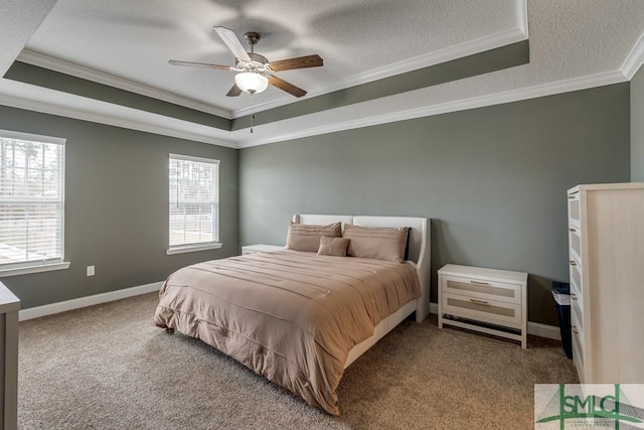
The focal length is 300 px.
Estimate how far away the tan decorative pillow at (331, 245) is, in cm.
367.4
